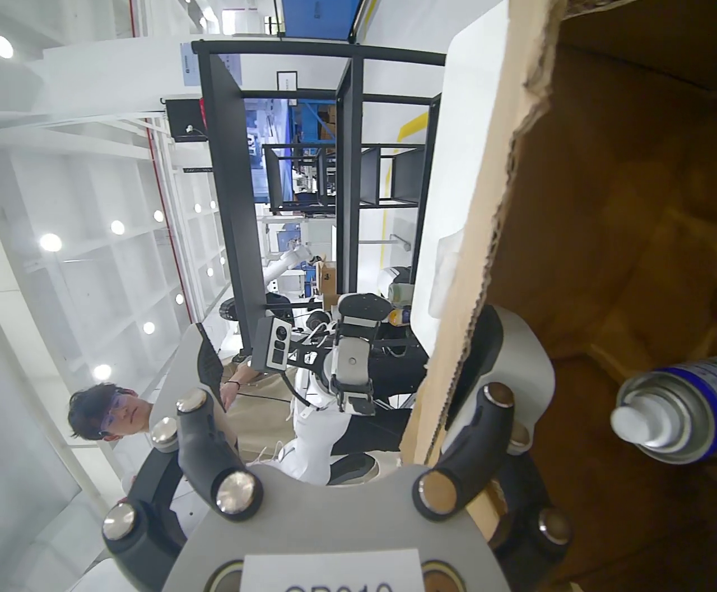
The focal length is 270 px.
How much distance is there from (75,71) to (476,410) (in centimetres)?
438.1

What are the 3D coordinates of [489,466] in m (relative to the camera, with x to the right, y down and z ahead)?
(0.032, 0.039, 0.060)

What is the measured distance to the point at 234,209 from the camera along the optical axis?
0.721 meters

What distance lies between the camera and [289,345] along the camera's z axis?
0.362 meters

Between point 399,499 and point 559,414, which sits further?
point 559,414

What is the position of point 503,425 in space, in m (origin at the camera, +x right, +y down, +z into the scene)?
(0.037, 0.031, 0.063)

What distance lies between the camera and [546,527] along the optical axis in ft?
0.195

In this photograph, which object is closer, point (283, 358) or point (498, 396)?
point (498, 396)

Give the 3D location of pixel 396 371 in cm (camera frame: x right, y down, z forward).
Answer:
(19.2, 30.4, 106.8)

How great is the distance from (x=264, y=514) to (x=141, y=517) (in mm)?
29

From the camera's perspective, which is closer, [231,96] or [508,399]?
[508,399]

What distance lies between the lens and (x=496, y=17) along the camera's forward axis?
1.083 ft

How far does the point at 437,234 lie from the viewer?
0.564 meters

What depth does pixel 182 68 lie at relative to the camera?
2620mm

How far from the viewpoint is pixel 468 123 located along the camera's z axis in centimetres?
42.8

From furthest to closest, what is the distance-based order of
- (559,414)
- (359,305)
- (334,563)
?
(359,305) > (559,414) > (334,563)

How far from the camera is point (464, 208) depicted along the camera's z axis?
0.461 meters

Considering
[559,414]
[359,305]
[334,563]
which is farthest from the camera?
[359,305]

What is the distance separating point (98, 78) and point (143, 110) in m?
0.531

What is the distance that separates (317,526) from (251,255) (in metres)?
0.876

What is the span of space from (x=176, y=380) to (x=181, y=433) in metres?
0.022

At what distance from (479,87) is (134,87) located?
3.762 metres

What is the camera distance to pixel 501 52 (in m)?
0.334
